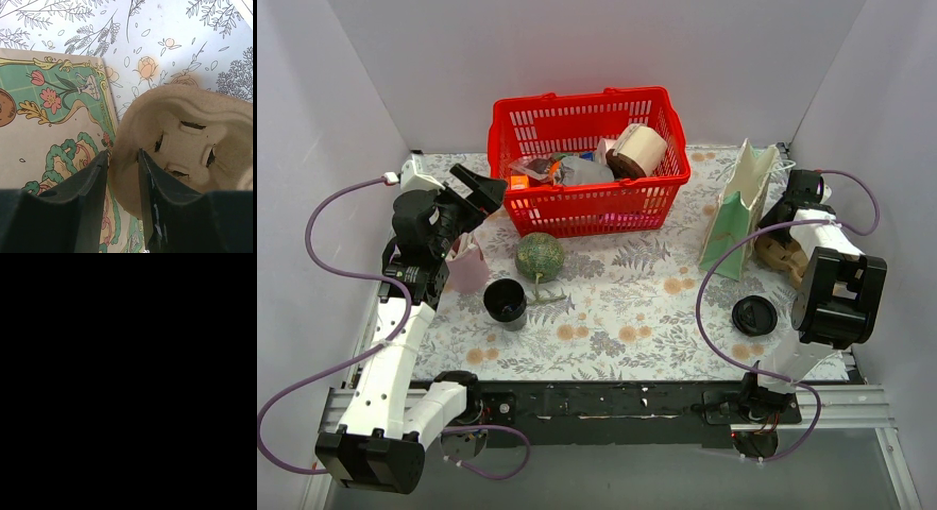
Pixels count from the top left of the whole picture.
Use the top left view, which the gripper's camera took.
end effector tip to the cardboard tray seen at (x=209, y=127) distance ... 7.7 centimetres
